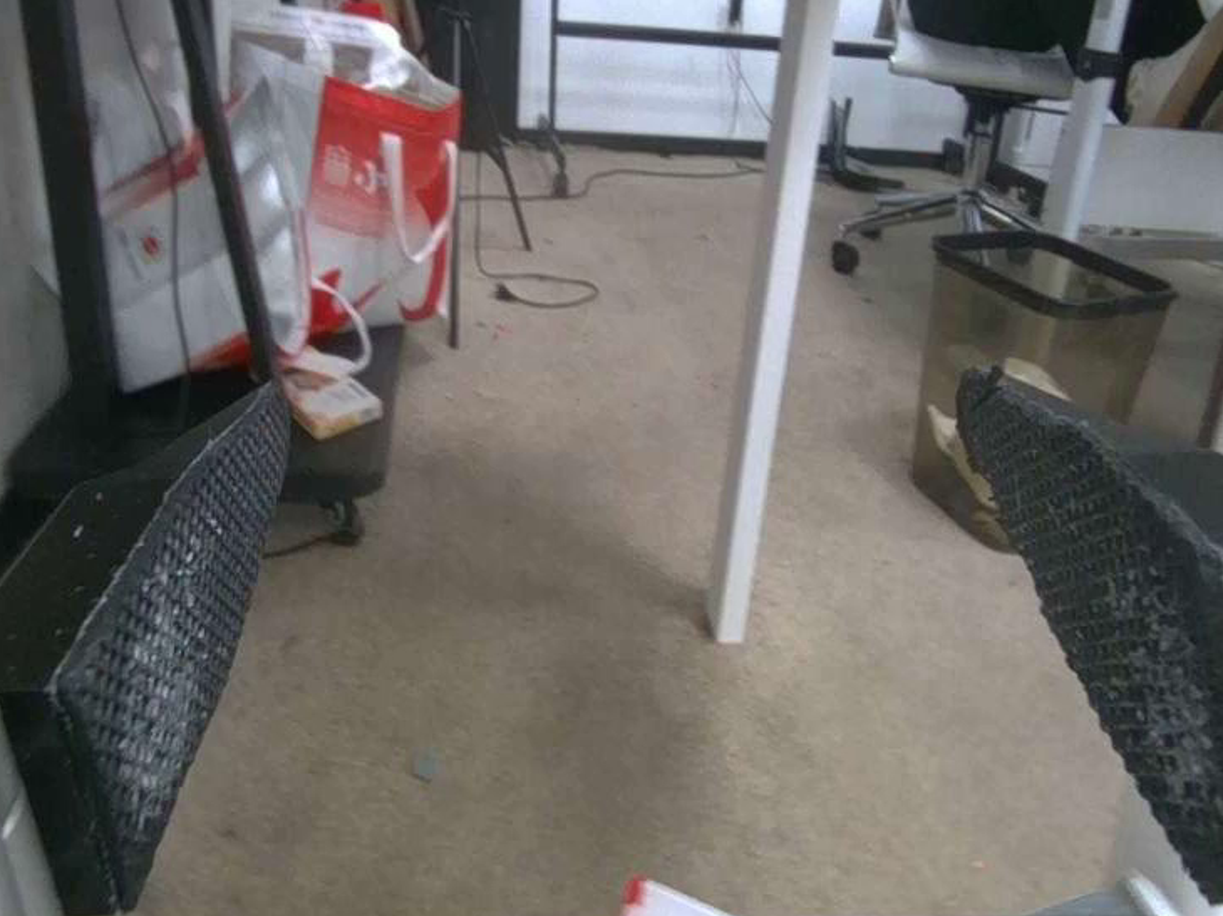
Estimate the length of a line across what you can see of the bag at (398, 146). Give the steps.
True size ≈ 23.3 cm
Edges: (297, 179), (459, 127)
Apparent size = sqrt((459 - 297)^2 + (179 - 127)^2) = 170 px
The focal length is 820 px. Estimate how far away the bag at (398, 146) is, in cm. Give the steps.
Depth = focal length * true size / apparent size = 820 * 23.3 / 170 = 112.4 cm
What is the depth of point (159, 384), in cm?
104.1
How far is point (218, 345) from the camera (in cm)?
99.7
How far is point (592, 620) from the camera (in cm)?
91.5
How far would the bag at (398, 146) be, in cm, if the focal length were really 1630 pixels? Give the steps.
Depth = focal length * true size / apparent size = 1630 * 23.3 / 170 = 223.4 cm
